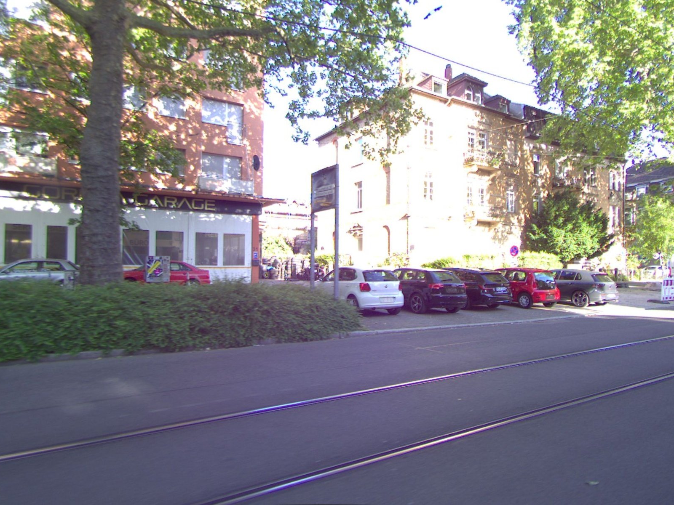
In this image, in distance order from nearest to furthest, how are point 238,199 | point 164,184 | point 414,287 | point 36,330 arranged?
point 36,330 → point 414,287 → point 164,184 → point 238,199

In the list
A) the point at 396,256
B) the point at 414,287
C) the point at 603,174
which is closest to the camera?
the point at 414,287

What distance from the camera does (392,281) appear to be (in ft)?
40.6

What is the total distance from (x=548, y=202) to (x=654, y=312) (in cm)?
2158

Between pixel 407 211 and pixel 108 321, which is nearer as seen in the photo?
pixel 108 321

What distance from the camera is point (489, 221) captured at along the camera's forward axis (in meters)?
32.5

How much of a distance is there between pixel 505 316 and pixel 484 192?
71.6ft

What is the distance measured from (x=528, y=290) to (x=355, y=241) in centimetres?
2032

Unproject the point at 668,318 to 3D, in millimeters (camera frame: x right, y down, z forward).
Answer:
(9051, 1741, 11536)

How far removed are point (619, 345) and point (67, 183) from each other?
20.7 metres

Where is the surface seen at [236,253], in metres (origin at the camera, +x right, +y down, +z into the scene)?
(-6.13, 0.09, 25.19)

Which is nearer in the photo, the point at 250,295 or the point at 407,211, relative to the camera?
the point at 250,295

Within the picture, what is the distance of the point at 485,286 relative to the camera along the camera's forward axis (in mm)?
14661

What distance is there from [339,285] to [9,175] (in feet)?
48.5

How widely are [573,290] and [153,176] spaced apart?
19.6m

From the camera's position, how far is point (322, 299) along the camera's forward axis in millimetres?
9892

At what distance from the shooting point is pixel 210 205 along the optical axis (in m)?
21.6

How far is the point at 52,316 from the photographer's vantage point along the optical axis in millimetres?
6810

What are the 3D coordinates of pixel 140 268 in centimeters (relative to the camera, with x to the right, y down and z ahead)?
(-848, 66, 1771)

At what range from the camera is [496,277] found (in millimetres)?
14907

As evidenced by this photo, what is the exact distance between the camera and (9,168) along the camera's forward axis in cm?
1717

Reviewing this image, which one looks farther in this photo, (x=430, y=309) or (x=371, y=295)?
(x=430, y=309)

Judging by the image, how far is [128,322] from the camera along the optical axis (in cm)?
726
